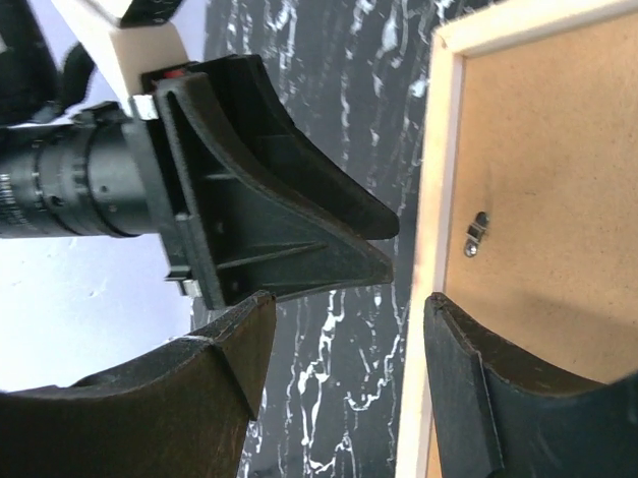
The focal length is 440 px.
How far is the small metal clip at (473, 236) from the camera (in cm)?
21.0
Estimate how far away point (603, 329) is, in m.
0.16
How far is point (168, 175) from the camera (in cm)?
18.3
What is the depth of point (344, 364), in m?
0.32
